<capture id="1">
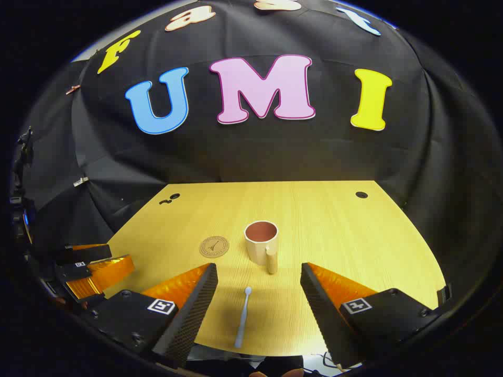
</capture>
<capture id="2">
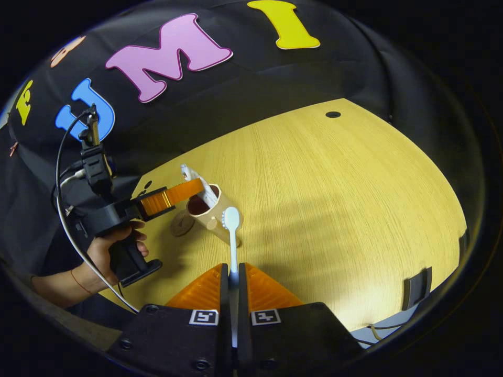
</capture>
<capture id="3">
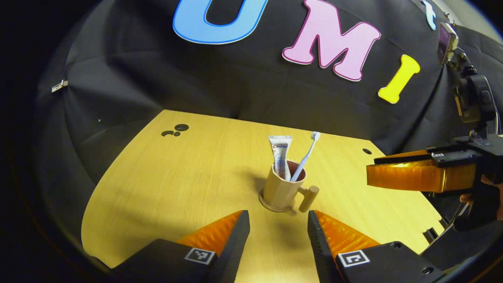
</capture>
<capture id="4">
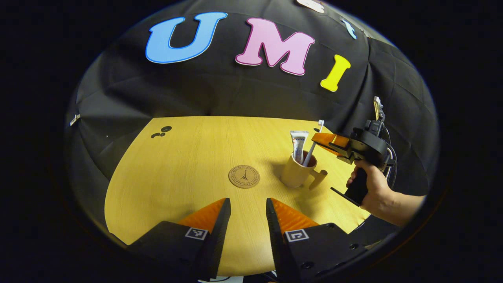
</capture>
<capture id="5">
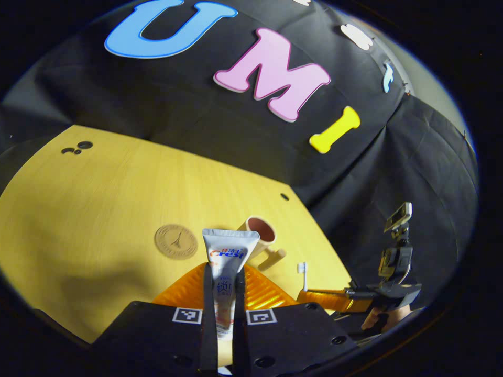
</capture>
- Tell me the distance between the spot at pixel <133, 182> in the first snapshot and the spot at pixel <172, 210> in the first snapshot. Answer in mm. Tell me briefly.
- roughly 405 millimeters
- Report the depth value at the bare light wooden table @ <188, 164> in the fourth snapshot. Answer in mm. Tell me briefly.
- 360 millimeters or so.
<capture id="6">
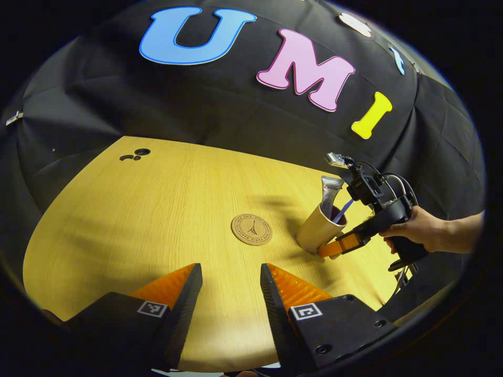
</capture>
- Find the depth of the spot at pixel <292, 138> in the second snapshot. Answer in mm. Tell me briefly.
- About 463 millimeters.
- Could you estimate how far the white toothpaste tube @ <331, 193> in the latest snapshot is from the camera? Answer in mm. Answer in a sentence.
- It's 334 millimeters away.
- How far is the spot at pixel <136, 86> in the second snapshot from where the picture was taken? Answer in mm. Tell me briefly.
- About 361 millimeters from the camera.
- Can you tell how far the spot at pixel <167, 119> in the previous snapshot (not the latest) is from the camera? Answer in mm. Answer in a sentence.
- I'd say 468 millimeters.
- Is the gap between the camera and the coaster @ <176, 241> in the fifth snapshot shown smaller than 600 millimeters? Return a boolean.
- true
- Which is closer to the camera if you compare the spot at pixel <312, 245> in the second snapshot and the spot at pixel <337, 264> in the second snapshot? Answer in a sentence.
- Pretty sure it's the spot at pixel <337, 264> in the second snapshot.
